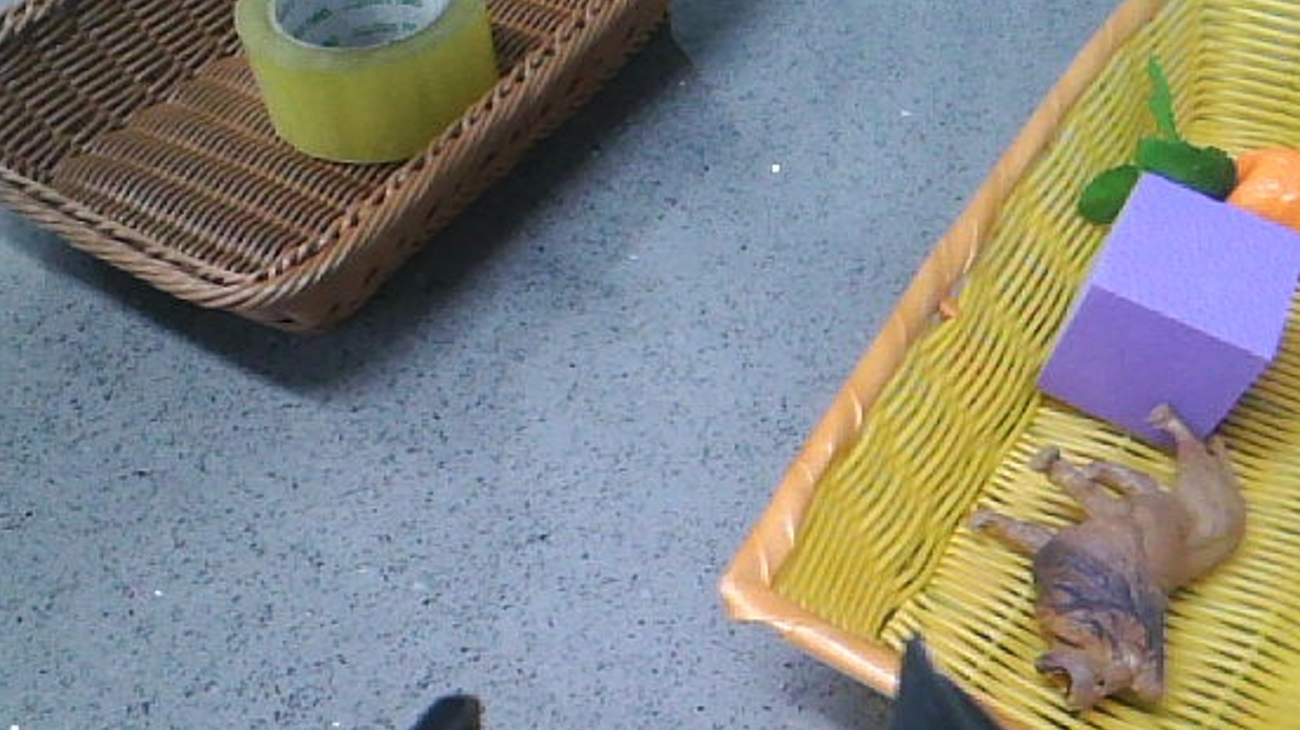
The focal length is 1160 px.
Q: To make the purple block at (1183, 304) bump the tape by a sideways shove, should the shove go leftward or rightward, as the camera sees it?
A: Leftward
Q: Dragging both straight at the camera, does the purple block at (1183, 304) reach it before the tape?
A: Yes
Q: Which side of the image centre has room free of the tape, left or right?
A: Right
Q: Were both items moved onto the same ray from the camera without changing their distances, which would be the occluder, the tape or the purple block at (1183, 304)?
A: The purple block
Q: Sweeping upward from the bottom border of the picture, would the purple block at (1183, 304) be reached before the tape?
A: Yes
